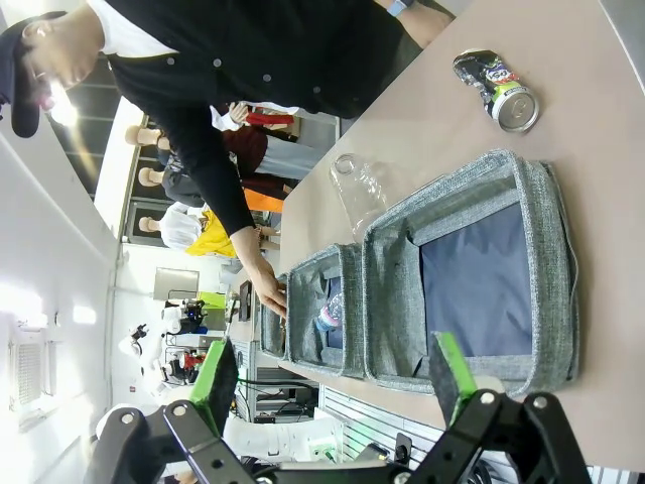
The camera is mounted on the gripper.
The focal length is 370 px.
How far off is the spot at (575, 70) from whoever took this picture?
0.284 meters.
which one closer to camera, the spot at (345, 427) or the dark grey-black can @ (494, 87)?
The dark grey-black can @ (494, 87).
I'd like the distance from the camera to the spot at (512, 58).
0.371 meters.
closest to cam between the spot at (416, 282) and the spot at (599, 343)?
The spot at (599, 343).
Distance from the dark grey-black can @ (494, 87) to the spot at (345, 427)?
0.958 meters.
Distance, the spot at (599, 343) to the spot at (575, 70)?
0.275 meters.
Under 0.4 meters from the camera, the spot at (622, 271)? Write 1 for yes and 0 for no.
1
